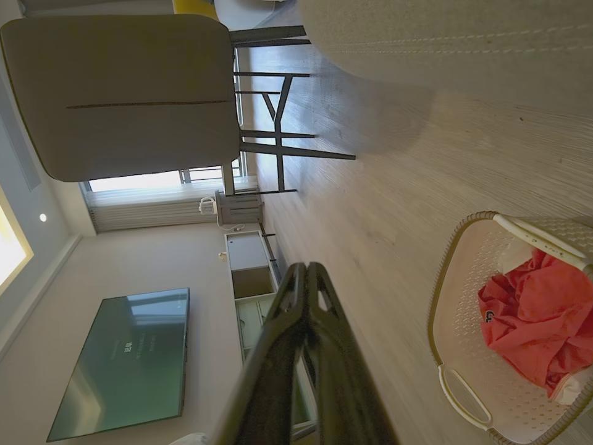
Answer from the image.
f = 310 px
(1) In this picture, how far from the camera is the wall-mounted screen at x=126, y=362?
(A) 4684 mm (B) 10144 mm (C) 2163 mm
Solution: C
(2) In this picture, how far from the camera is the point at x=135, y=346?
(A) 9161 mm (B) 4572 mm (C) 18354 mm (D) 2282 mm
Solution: D
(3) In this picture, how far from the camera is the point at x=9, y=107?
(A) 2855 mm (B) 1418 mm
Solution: A
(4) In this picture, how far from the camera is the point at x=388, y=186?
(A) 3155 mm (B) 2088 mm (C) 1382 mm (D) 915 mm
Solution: D
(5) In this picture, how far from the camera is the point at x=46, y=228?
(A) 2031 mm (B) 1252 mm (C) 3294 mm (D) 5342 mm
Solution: C
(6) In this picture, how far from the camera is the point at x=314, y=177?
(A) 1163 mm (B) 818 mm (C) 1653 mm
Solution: C
